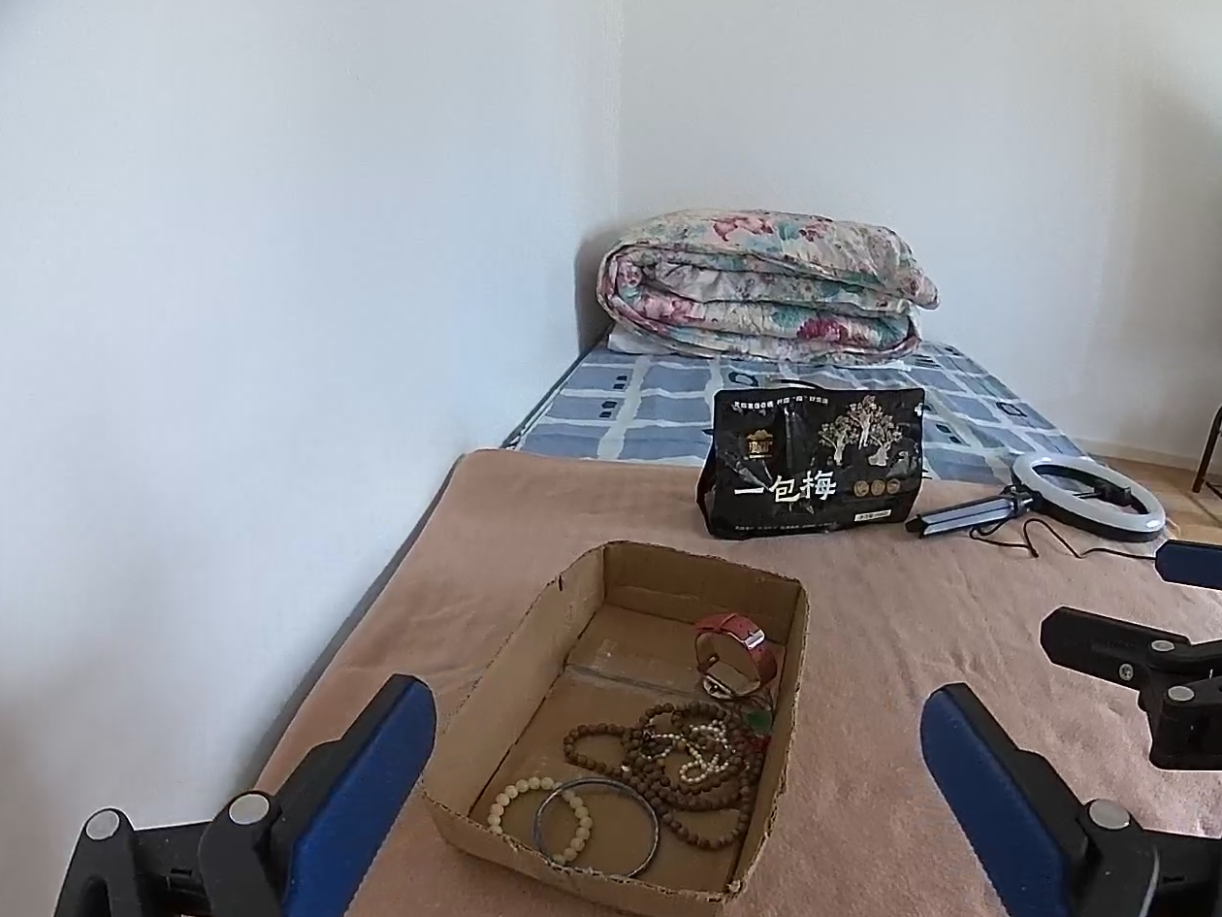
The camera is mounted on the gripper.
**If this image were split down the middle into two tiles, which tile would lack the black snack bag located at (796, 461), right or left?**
left

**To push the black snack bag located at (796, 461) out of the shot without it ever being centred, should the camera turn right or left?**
left

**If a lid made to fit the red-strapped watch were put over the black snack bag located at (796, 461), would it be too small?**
yes

